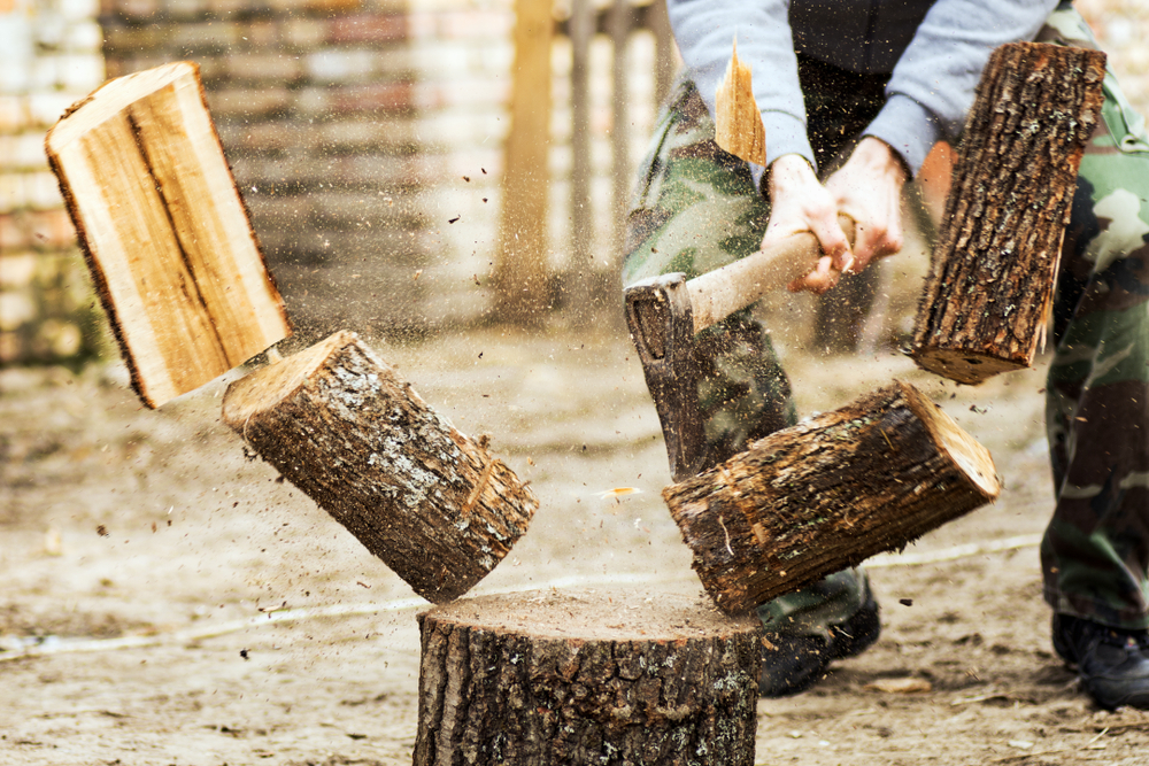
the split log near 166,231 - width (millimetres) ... 147
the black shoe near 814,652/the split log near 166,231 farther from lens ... black shoe
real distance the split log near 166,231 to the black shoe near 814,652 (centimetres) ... 81.4
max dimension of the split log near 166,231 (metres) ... 0.282
